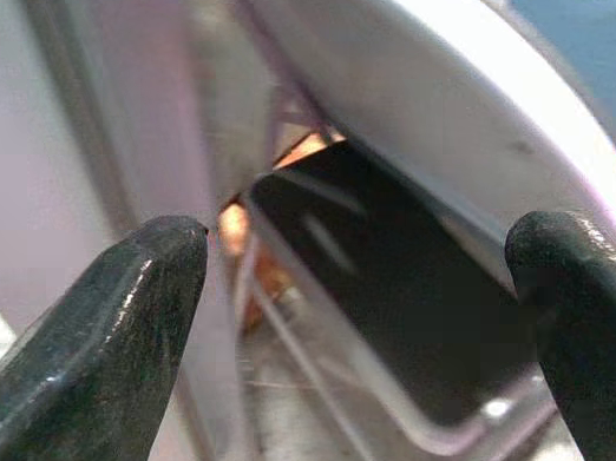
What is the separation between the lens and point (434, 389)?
43.6 cm

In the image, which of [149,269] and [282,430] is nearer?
[149,269]

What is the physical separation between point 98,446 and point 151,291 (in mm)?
22

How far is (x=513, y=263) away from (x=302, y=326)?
852 mm

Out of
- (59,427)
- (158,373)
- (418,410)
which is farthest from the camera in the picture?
(418,410)

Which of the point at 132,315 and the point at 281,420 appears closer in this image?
the point at 132,315

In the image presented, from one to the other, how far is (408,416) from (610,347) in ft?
1.298

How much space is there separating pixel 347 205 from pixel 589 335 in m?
0.506

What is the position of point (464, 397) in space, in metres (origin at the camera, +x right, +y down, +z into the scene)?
(0.141, 0.151, 0.432)

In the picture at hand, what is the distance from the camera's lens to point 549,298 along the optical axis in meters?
0.085

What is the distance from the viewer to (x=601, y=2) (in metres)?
0.501

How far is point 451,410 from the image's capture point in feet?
1.397

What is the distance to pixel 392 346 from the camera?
1.518 feet

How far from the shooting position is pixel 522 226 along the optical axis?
0.096m

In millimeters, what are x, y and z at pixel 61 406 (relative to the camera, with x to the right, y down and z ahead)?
(-28, 20, 57)

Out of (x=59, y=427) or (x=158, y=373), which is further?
(x=158, y=373)

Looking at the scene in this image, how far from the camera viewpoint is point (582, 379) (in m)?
0.075

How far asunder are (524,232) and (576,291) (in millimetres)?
21

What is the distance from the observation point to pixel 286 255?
55.2cm

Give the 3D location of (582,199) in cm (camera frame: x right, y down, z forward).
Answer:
(12.4, -1.4, 20.9)

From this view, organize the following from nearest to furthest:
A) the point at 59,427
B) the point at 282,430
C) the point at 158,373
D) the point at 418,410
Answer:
the point at 59,427
the point at 158,373
the point at 418,410
the point at 282,430

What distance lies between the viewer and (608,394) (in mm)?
69

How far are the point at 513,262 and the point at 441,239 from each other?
452 mm
